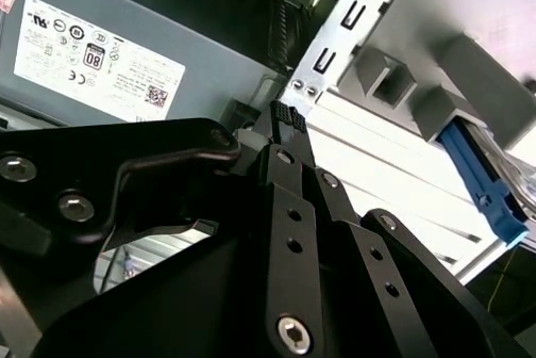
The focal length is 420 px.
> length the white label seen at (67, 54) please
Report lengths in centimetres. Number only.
7.8
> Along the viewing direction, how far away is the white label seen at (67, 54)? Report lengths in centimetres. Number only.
20.3
